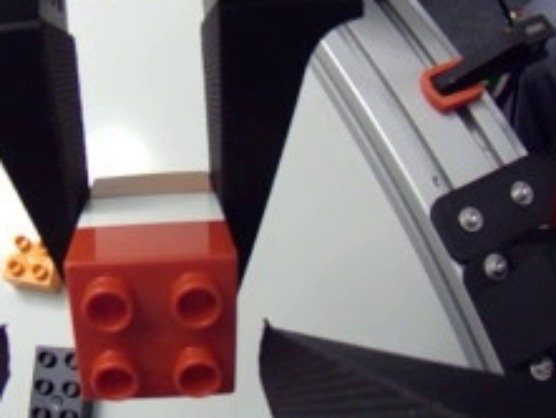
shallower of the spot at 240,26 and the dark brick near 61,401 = the spot at 240,26
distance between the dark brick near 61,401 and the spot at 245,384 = 0.102m
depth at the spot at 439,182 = 0.325m
